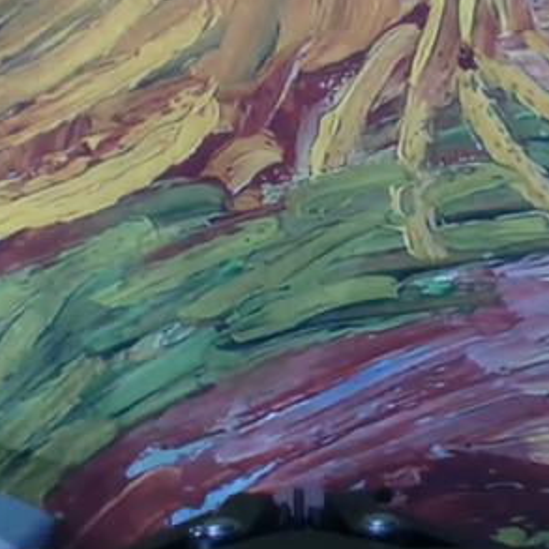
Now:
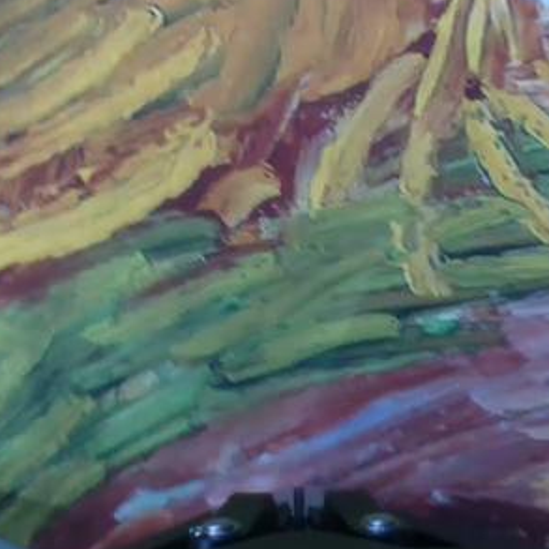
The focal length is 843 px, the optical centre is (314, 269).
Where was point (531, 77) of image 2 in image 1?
[521, 48]
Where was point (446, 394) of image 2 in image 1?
[444, 352]
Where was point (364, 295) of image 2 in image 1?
[364, 257]
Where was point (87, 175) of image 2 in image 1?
[94, 142]
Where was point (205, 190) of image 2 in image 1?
[208, 156]
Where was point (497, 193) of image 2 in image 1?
[490, 159]
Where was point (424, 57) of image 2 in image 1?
[418, 27]
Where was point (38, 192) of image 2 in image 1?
[47, 159]
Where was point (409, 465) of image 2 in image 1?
[409, 421]
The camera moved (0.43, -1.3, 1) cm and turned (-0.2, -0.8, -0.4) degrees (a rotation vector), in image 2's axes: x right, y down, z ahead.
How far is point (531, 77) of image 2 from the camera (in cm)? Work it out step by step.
Same point in image 1: (521, 48)
Lens distortion: small
Corrected for the turn = (521, 48) rotated by (0.2, 0.8, 0.4) degrees = (535, 46)
Shift in y = 46 − 77 = -31 px
Pixels from centre = 46 − 269 = -223 px
Depth = (focal length × move down − pixels from centre × move ahead) / shift = (843 × (-1.3) − (-223) × 1) / (-31) = (-1095.9 − (-223)) / (-31) = -872.9 / (-31) = 28.2 cm
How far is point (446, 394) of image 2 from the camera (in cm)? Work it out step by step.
Same point in image 1: (444, 352)
Lens distortion: small
Corrected for the turn = (444, 352) rotated by (0.2, 0.8, 0.4) degrees = (455, 350)
Shift in y = 350 − 394 = -44 px
Pixels from centre = 350 − 269 = 81 px
Depth = (focal length × move down − pixels from centre × move ahead) / shift = (843 × (-1.3) − 81 × 1) / (-44) = (-1095.9 − 81) / (-44) = -1176.9 / (-44) = 26.7 cm
